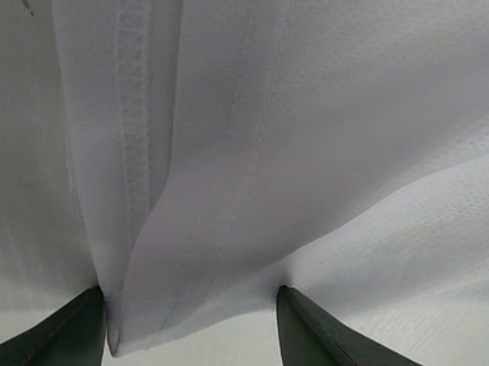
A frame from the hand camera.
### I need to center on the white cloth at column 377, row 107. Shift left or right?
right

